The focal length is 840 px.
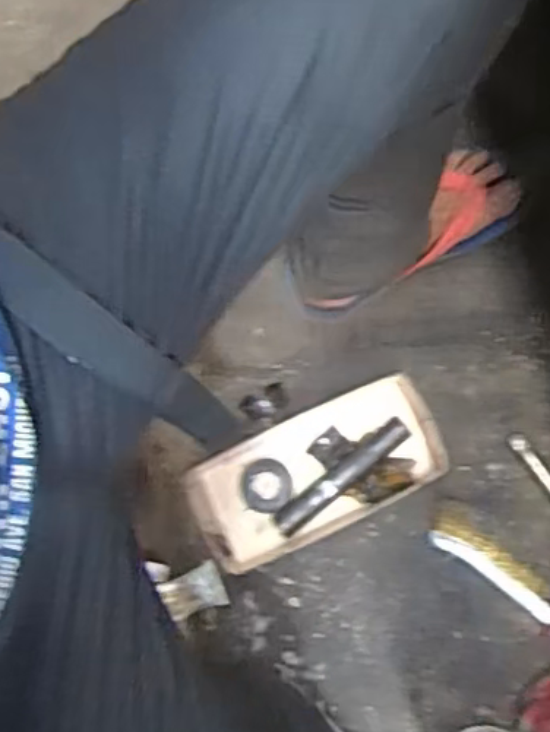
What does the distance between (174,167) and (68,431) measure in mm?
152

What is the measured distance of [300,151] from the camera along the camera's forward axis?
1.380 ft

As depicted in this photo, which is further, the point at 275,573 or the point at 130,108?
the point at 275,573

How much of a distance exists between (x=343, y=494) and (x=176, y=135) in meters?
0.47

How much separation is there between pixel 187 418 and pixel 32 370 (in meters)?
0.12

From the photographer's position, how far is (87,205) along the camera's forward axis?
1.440 feet

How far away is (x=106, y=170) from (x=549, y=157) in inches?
22.73

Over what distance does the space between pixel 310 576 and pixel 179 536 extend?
0.13 metres

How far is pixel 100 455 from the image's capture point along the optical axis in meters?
0.47

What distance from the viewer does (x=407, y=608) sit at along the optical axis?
0.80 meters

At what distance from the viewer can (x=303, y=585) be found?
2.644 feet

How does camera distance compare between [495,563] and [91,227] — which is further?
[495,563]

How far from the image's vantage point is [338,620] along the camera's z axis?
80.0 centimetres

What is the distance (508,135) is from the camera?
88.5 centimetres

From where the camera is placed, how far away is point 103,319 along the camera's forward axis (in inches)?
17.87

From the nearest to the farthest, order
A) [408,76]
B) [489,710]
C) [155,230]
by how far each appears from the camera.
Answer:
1. [408,76]
2. [155,230]
3. [489,710]

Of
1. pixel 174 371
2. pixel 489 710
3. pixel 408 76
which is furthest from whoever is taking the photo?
pixel 489 710

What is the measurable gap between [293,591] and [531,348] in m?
0.33

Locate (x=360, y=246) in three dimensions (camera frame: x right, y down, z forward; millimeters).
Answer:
(71, -99, 691)

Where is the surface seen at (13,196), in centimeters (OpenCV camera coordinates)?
(-13.5, -8.9, 45.2)

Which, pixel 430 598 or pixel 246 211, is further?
pixel 430 598

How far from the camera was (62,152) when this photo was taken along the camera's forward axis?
1.459 feet

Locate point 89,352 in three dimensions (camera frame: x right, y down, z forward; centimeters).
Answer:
(-9.7, -0.7, 45.5)
